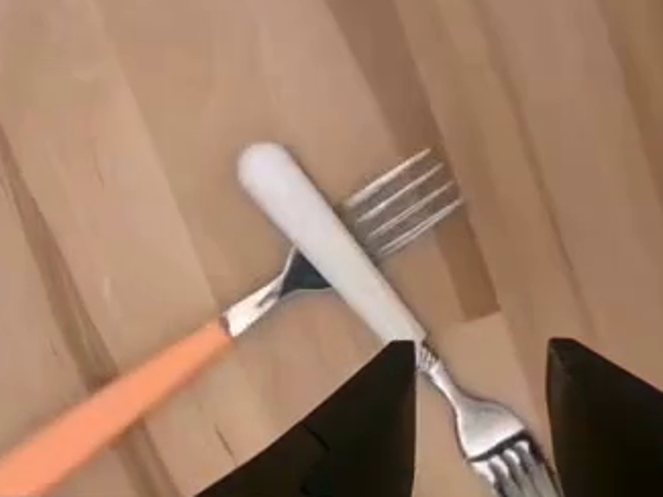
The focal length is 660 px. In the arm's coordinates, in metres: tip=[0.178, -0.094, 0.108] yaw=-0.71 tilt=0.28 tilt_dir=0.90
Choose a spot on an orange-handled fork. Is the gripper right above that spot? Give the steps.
Orange-handled fork: pixel (115, 402)
Where the gripper would land: (459, 276)
Offset right in the picture ≈ -0.120 m
Offset up in the picture ≈ -0.045 m
Picture right, in the arm's axes = (cos(yaw), sin(yaw)) = (cos(-0.71), sin(-0.71)) = (0.758, -0.652)
Picture up, in the arm's axes = (-sin(yaw), cos(yaw)) = (0.652, 0.758)
Move = offset right * picture right + offset up * picture up = -0.120 * (0.758, -0.652) + (-0.045) * (0.652, 0.758) = (-0.120, 0.044) m
New position = tip + move = (0.178, -0.094) + (-0.120, 0.044) = (0.058, -0.050) m
Distance to move = sqrt((-0.120)^2 + 0.044^2) = 0.128 m
Lined up (within 0.02 m)? 0.128 >= 0.02, so no
